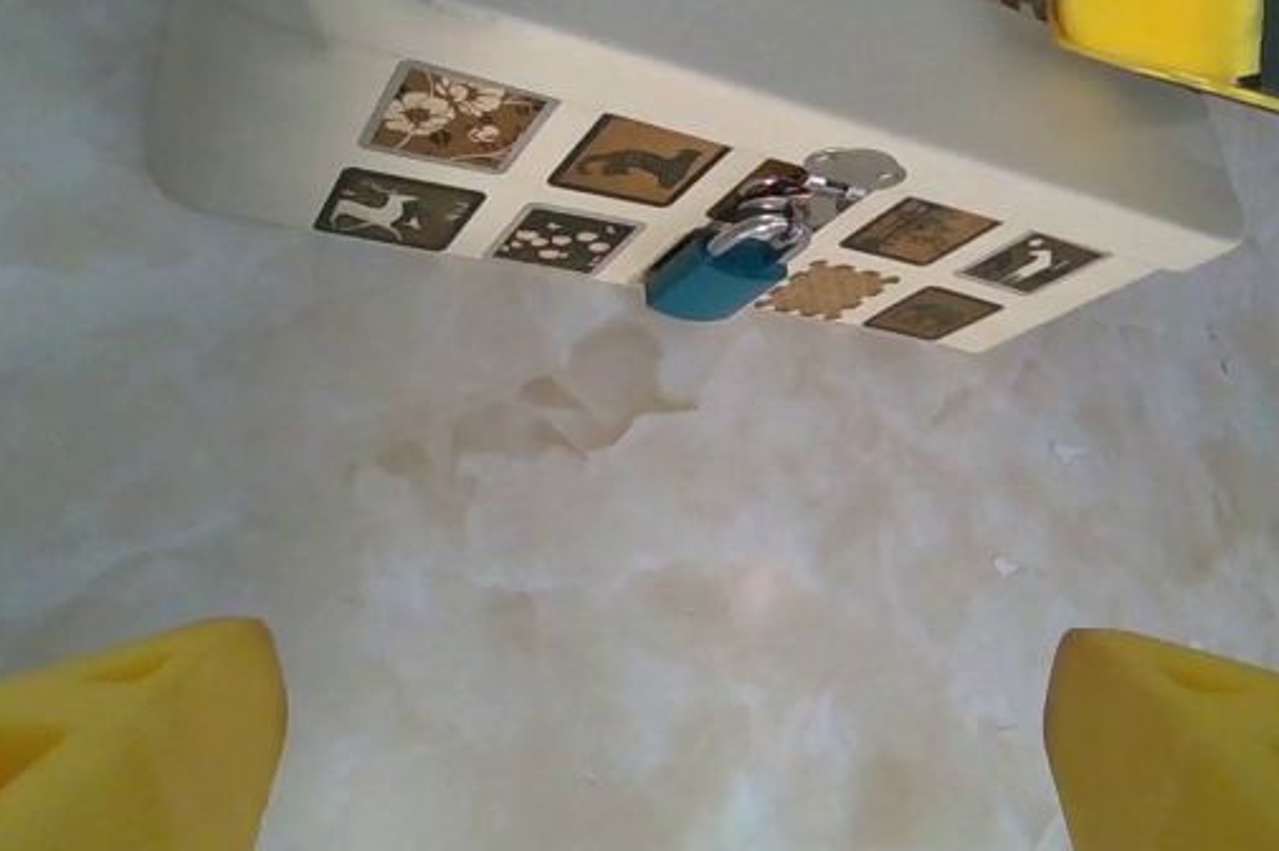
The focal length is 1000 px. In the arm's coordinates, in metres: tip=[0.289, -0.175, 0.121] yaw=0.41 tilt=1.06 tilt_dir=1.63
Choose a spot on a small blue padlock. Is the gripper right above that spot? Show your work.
Small blue padlock: pixel (705, 277)
Spot straight below the gripper: (344, 757)
Gap right in the picture ≈ 0.058 m
Gap up in the picture ≈ 0.101 m
Picture right, in the arm's axes = (cos(yaw), sin(yaw)) = (cos(0.41), sin(0.41)) = (0.917, 0.399)
Picture up, in the arm's axes = (-sin(yaw), cos(yaw)) = (-0.399, 0.917)
Move = gap right * picture right + gap up * picture up = 0.058 * (0.917, 0.399) + 0.101 * (-0.399, 0.917) = (0.013, 0.116) m
Goal = tip + move = (0.289, -0.175) + (0.013, 0.116) = (0.302, -0.059) m
Distance to move = sqrt(0.013^2 + 0.116^2) = 0.117 m
Lined up (within 0.02 m)? 0.117 >= 0.02, so no
